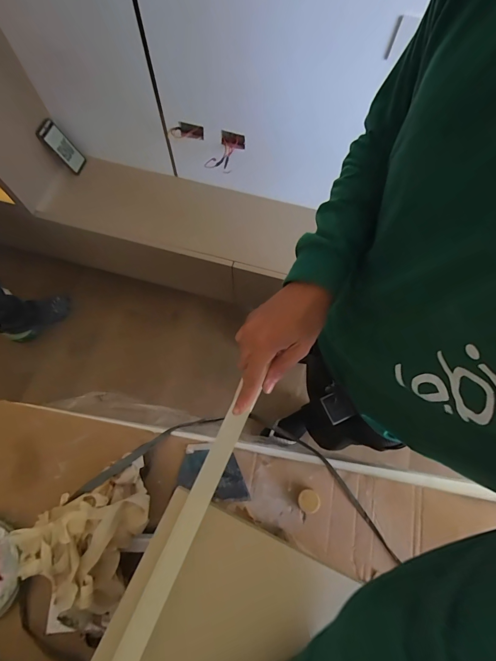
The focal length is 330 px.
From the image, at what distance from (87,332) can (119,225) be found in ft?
1.779

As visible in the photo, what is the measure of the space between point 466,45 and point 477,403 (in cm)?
25.5

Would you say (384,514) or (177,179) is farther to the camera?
(177,179)

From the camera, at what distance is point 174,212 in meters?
1.134

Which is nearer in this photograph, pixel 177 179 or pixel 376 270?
pixel 376 270

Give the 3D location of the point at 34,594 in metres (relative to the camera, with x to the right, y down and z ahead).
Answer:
(-0.338, 0.417, 0.523)

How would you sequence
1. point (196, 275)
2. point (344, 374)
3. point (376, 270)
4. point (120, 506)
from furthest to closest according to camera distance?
point (196, 275)
point (344, 374)
point (120, 506)
point (376, 270)

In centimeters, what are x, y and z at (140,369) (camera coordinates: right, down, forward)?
(-48.0, 17.5, 147.5)

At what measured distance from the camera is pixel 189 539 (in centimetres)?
35.4

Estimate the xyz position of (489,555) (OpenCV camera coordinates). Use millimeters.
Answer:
(187, 174, 255)

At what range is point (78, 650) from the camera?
1.674 ft

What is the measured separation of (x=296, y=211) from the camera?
1.185 metres

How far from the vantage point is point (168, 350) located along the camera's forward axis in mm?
1490

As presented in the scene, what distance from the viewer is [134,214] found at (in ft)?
3.584

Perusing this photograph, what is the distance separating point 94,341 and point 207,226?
70.4 centimetres

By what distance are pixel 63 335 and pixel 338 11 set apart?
137.1 cm

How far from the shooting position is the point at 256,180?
110.8cm

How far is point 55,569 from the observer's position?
1.369ft

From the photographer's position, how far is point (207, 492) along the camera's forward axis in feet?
1.216

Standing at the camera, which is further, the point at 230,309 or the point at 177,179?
the point at 230,309

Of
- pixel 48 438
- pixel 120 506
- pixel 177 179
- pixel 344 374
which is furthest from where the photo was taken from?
pixel 177 179

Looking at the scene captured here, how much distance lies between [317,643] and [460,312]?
0.334 m

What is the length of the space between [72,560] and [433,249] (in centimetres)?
54.7
